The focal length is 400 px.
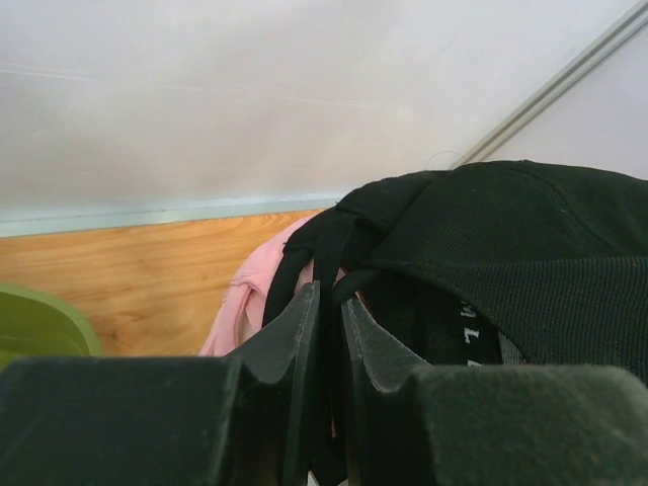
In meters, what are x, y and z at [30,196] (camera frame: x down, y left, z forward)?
(-0.062, 0.375, 0.489)

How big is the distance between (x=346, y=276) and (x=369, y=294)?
1.7 centimetres

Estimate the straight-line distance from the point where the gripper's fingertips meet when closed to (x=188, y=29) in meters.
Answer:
0.344

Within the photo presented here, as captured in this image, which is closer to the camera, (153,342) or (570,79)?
(153,342)

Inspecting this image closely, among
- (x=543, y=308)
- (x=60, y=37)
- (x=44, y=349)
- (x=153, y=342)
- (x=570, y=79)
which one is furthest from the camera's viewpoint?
(x=570, y=79)

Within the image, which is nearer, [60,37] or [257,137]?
[60,37]

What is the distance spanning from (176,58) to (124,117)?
98mm

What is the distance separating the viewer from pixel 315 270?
14.0 centimetres

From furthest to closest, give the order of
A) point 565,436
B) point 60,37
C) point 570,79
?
point 570,79
point 60,37
point 565,436

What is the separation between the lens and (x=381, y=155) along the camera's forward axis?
0.735 m

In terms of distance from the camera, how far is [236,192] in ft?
2.172

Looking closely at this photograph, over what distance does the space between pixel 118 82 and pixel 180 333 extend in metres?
0.317

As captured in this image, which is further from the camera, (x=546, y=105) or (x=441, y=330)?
(x=546, y=105)

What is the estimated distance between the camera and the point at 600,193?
5.82 inches

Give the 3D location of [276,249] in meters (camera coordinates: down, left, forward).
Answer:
(0.001, 0.024, 0.177)

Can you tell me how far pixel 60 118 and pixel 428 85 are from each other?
48.3 centimetres

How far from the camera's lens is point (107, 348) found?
48.5 centimetres

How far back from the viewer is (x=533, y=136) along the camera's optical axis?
77.4 centimetres

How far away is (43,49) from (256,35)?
0.192m

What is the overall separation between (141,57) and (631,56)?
2.389ft

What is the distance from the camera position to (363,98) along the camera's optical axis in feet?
1.857

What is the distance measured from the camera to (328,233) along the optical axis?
146mm

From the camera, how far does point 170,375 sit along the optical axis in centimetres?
3.4

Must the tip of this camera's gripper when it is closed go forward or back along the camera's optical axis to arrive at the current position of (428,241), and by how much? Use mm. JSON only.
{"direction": "back", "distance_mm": 21}

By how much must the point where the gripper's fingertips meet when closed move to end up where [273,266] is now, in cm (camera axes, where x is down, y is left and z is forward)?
(-1.0, 2.3, 2.0)

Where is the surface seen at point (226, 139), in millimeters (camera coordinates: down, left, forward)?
(-145, 140, 532)

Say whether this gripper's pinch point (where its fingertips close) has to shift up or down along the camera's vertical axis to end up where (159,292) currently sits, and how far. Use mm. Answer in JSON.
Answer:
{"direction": "down", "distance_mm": 45}
